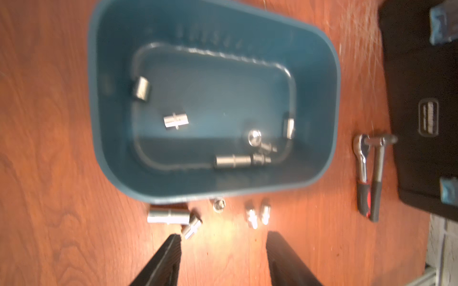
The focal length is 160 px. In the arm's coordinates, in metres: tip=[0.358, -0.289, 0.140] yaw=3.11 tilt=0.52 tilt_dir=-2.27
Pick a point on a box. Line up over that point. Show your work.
Box: at (331, 103)
Going straight down, the gripper lands at: (205, 198)
Gap right in the image ≈ 0.161 m
Gap up in the image ≈ 0.090 m
Image right, in the arm's axes = (cos(yaw), sin(yaw)) = (cos(3.11), sin(3.11)) = (-1.000, 0.032)
Image up, in the arm's axes = (-sin(yaw), cos(yaw)) = (-0.032, -1.000)
Move = gap right * image right + gap up * image up = 0.161 * (-1.000, 0.032) + 0.090 * (-0.032, -1.000) = (-0.164, -0.085) m
Target = tip + move = (0.358, -0.289) + (-0.164, -0.085) = (0.194, -0.374) m
Distance to move = sqrt((-0.164)^2 + (-0.085)^2) = 0.185 m
Already lined up (within 0.02 m)? 0.185 >= 0.02, so no
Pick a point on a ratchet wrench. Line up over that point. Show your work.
Ratchet wrench: at (362, 173)
Going straight down, the gripper lands at: (205, 198)
Gap right in the image ≈ 0.314 m
Gap up in the image ≈ -0.015 m, ignoring height (the point only appears above the landing spot because of the viewpoint)
Image right, in the arm's axes = (cos(yaw), sin(yaw)) = (cos(3.11), sin(3.11)) = (-1.000, 0.032)
Image up, in the arm's axes = (-sin(yaw), cos(yaw)) = (-0.032, -1.000)
Move = gap right * image right + gap up * image up = 0.314 * (-1.000, 0.032) + (-0.015) * (-0.032, -1.000) = (-0.314, 0.025) m
Target = tip + move = (0.358, -0.289) + (-0.314, 0.025) = (0.044, -0.264) m
Distance to move = sqrt((-0.314)^2 + 0.025^2) = 0.315 m
Already lined up (within 0.02 m)? 0.315 >= 0.02, so no
